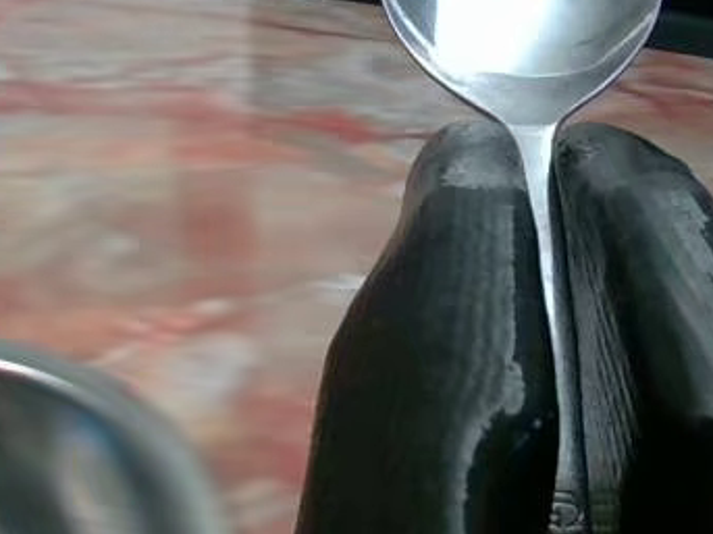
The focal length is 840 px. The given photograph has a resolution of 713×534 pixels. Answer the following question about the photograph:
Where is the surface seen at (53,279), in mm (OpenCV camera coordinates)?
(-119, 4, 337)

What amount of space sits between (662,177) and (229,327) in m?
0.254

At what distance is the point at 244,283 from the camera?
0.344 meters

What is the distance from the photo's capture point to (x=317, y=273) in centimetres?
35.6

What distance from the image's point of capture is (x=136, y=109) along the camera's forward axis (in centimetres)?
51.1

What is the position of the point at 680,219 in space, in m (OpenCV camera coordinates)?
(0.028, -0.004, 0.070)

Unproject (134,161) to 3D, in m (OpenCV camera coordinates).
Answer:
(-0.117, -0.057, 0.443)

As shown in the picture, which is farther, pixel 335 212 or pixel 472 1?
pixel 335 212

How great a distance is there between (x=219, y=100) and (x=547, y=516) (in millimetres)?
497

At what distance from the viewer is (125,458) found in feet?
0.626

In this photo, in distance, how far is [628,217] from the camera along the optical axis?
72 mm

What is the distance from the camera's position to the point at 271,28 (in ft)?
2.405

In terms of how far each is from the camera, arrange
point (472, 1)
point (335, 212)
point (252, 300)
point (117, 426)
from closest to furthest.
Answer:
point (472, 1), point (117, 426), point (252, 300), point (335, 212)

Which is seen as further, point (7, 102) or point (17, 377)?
point (7, 102)

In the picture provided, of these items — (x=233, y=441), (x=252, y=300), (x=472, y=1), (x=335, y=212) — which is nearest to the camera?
(x=472, y=1)

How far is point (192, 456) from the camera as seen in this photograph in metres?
0.193

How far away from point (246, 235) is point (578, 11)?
0.281 metres

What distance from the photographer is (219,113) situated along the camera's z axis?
51.6 centimetres

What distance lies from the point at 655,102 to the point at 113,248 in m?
0.442

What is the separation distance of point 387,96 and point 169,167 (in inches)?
7.57

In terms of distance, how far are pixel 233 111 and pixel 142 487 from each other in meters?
0.368

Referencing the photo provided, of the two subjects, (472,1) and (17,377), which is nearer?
(472,1)

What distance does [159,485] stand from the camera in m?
0.184
